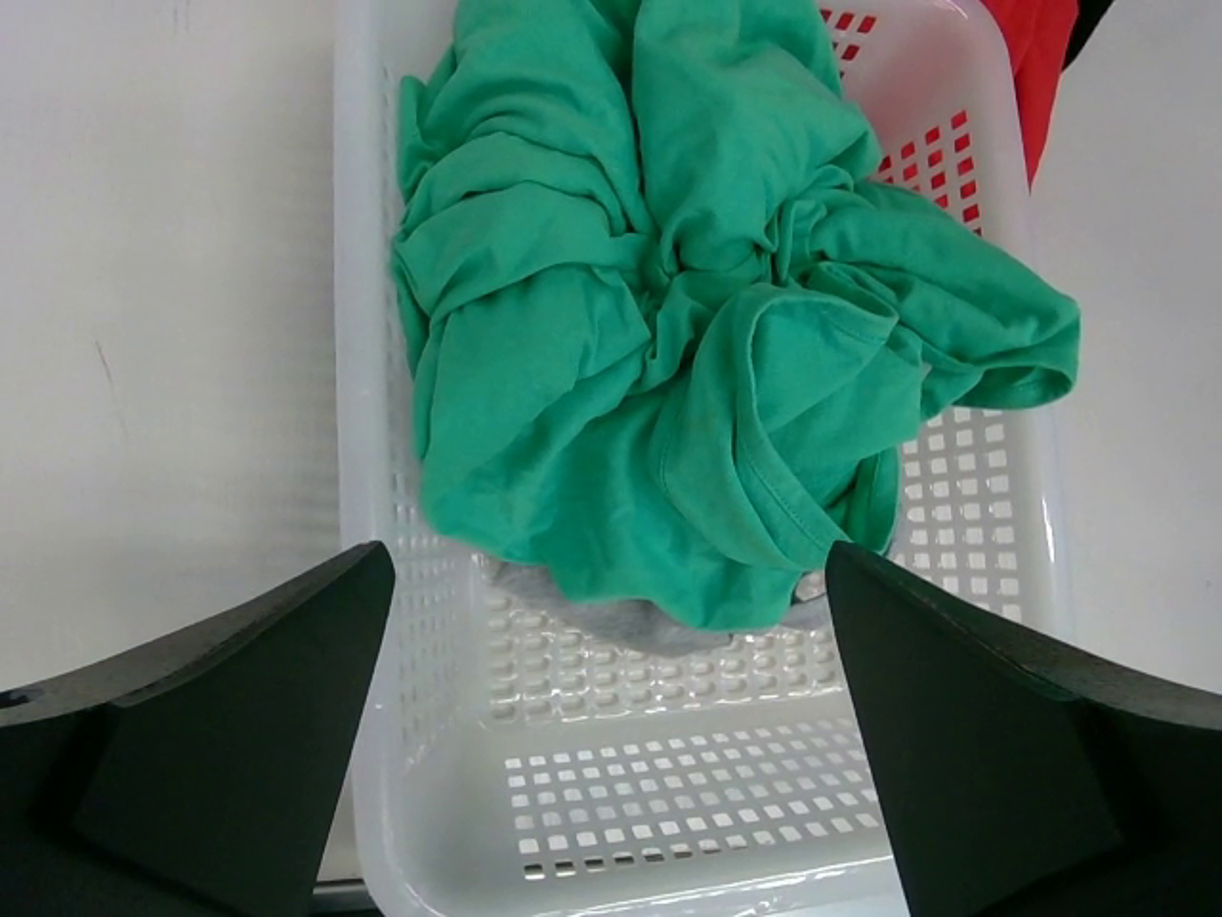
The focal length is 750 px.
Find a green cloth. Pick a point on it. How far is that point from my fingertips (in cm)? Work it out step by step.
Where the fingertips would meet: pixel (607, 556), depth ≈ 14.9 cm
Green cloth: pixel (684, 333), depth ≈ 26.2 cm
Ahead = object depth - fingertip depth = 26.2 - 14.9 = 11.3 cm
Right of the fingertips ≈ 2.6 cm
Down from the fingertips ≈ -6.5 cm
Distance = sqrt(ahead^2 + right^2 + down^2) = sqrt(11.3^2 + 2.6^2 + (-6.5)^2) = 13.3 cm
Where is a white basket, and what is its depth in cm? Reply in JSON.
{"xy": [545, 768], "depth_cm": 31.4}
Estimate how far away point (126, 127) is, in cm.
33.2
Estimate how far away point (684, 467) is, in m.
0.26
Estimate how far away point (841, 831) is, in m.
0.27
